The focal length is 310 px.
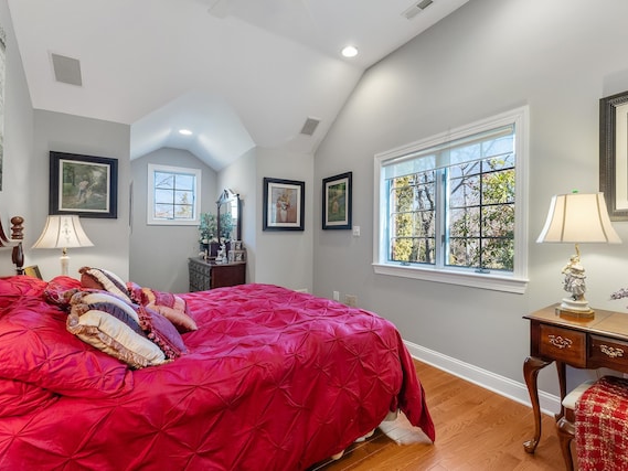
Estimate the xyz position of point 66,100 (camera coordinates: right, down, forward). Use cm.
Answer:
(-233, -128, 303)

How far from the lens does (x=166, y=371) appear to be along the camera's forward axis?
124 cm

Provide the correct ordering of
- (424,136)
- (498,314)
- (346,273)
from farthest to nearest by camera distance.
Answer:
(346,273) > (424,136) > (498,314)

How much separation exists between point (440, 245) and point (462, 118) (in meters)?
1.13

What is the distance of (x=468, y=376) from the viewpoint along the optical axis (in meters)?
2.51

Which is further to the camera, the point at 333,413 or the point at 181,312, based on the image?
the point at 181,312

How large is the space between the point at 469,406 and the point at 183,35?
3.82m

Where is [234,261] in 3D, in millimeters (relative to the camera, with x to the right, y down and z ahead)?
(-1091, 368, 4329)

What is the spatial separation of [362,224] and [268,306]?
1.80 meters

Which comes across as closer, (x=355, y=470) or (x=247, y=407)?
(x=247, y=407)

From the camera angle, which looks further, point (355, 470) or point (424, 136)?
point (424, 136)

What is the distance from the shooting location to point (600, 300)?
5.92 ft

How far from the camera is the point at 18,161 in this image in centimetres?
250

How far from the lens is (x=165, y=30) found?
2735mm

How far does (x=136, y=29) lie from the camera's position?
2669mm

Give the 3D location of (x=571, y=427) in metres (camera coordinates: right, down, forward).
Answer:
(1.23, 0.91, 1.41)

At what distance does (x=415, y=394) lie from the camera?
1.77 meters

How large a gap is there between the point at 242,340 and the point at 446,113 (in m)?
2.53

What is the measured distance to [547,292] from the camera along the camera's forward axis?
6.71ft

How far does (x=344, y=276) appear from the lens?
3876 millimetres

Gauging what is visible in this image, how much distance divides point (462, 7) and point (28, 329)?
3515 millimetres

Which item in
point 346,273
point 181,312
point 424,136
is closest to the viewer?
point 181,312

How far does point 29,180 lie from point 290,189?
2649mm
